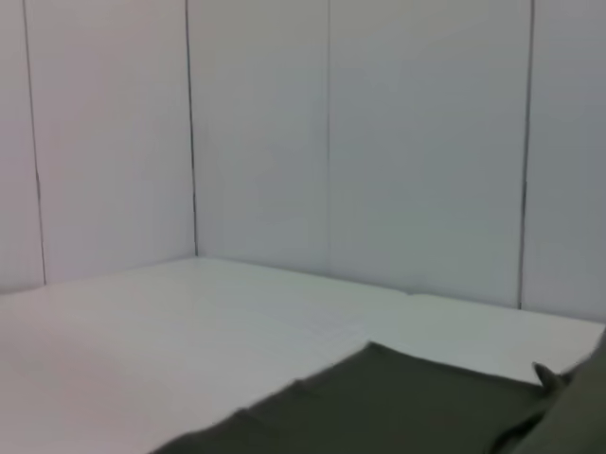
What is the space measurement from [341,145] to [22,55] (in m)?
0.600

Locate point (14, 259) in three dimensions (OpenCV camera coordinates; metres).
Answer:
(-0.509, 0.052, 1.052)

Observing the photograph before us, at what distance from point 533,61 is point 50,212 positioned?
0.879m

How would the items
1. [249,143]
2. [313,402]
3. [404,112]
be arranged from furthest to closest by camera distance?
[249,143], [404,112], [313,402]

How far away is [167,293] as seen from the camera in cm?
105.7

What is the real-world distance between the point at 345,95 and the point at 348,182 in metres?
0.167

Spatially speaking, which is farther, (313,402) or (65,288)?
(65,288)

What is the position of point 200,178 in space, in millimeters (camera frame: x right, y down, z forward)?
(-230, -126, 1375)

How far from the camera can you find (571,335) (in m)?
0.811

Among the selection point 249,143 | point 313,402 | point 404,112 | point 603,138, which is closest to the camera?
point 313,402

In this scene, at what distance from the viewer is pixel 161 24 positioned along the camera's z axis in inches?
49.57

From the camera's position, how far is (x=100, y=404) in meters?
0.602

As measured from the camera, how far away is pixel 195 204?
139.5 centimetres

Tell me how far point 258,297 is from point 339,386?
1.357ft

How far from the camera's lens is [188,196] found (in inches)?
53.98

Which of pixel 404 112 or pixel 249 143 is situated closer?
pixel 404 112

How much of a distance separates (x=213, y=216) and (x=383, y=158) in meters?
0.478

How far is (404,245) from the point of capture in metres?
1.069

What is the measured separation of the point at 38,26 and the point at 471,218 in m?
0.842

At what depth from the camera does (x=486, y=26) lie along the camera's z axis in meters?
0.929

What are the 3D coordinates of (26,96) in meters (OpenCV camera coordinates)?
(-0.484, -0.241, 1.047)

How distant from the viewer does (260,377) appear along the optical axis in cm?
66.5

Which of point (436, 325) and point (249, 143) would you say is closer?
point (436, 325)
